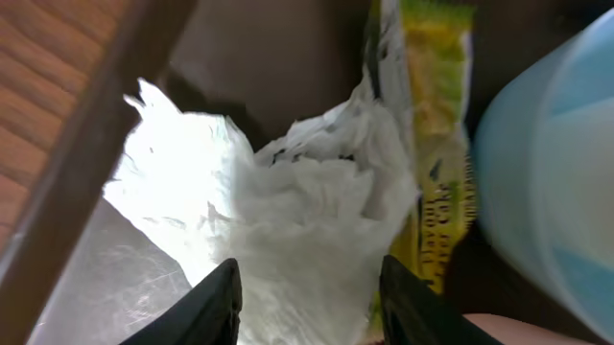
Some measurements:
Locate a light blue bowl and estimate the distance from the camera (centimetres). column 551, row 164, 9.6 centimetres
Tell me how far it is between point column 61, row 38 and point column 18, row 76. around 2.1 centimetres
does the crumpled white napkin near column 287, row 192 sit further than 20 centimetres away from the lens no
Give a pixel on a green-and-yellow wrapper, and its distance along the optical axis in centimetres. column 436, row 144, 11.5 centimetres
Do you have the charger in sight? no
